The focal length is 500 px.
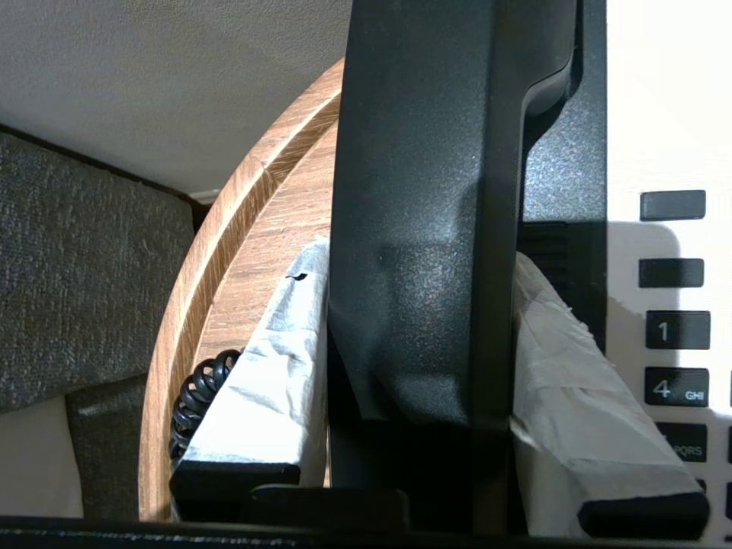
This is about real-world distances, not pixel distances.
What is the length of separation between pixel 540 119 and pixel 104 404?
1.965 ft

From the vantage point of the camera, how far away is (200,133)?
0.543 metres

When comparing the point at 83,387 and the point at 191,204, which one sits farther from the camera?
the point at 191,204

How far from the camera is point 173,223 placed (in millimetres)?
687

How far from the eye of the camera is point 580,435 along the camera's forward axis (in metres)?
0.067

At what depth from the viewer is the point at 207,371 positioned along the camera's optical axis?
0.644 ft

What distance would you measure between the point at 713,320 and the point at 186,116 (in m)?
0.490

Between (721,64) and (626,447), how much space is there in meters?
0.109

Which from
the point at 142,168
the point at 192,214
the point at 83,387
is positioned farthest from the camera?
the point at 192,214

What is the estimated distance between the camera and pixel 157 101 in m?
0.454

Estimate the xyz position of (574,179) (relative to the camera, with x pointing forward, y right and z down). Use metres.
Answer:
(0.132, 0.056, -0.025)

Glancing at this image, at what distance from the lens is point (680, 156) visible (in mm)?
126

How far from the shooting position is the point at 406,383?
0.087 m

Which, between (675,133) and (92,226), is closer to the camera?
(675,133)

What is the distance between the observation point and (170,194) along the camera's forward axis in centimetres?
72.3

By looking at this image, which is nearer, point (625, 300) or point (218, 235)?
point (625, 300)

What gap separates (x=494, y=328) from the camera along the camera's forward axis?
0.084m

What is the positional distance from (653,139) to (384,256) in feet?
0.282

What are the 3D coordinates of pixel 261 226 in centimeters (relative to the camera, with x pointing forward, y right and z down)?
(20.8, -4.4, -2.0)

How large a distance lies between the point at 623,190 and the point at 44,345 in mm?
513

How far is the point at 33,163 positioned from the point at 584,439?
55.1 cm

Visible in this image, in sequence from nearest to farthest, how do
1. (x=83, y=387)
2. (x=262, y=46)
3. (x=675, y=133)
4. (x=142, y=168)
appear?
(x=675, y=133) < (x=262, y=46) < (x=83, y=387) < (x=142, y=168)

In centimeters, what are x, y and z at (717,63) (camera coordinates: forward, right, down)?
(12.2, 8.8, -5.3)
